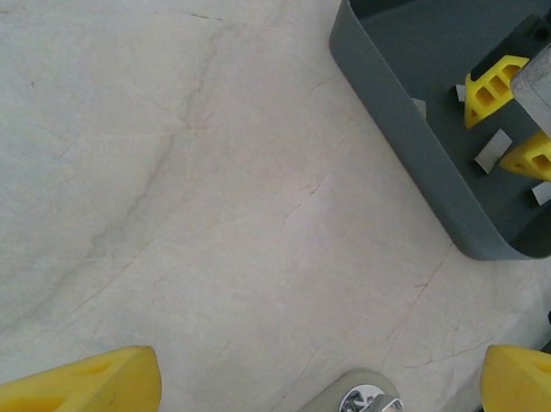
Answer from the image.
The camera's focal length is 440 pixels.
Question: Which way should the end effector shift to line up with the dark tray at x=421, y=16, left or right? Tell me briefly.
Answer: For the dark tray, it's right.

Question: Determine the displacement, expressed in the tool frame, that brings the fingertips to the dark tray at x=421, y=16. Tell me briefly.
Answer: You'd move 7.2 centimeters right, 5.5 centimeters up and 26.1 centimeters forward.

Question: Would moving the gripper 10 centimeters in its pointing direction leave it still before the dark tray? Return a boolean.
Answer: true

